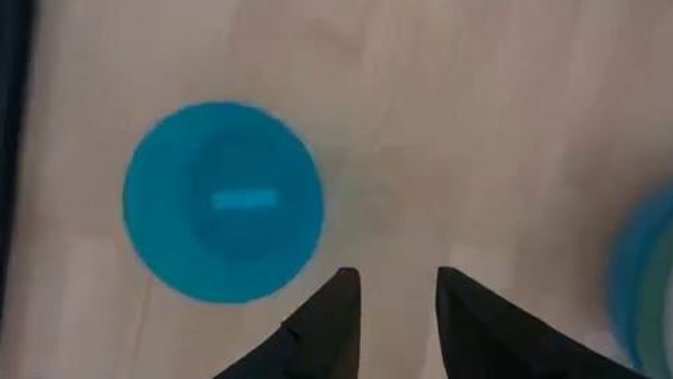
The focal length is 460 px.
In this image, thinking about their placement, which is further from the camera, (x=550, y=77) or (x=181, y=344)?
(x=181, y=344)

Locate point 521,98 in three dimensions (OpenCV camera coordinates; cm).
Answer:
(12.0, -5.9, 29.3)

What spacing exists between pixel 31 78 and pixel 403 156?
0.831 ft

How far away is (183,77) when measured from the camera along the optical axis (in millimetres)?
310

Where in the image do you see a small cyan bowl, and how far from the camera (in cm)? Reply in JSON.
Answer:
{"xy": [224, 202], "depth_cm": 31.4}

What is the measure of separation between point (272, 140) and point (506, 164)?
6.10 inches

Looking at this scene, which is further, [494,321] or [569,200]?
[569,200]

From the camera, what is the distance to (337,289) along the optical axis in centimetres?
9.0

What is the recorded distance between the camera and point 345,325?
0.241 ft

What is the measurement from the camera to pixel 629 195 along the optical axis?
29.3cm

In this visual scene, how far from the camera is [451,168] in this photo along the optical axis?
0.300m

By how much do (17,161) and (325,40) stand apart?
8.80 inches

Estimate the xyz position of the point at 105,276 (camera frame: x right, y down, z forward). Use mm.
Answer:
(-162, 61, 326)

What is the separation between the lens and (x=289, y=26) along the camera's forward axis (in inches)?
11.85

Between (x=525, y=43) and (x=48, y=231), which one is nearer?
(x=525, y=43)

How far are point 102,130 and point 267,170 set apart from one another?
115 mm

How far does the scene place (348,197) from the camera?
1.009ft

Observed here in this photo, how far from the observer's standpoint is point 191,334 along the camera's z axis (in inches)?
12.81
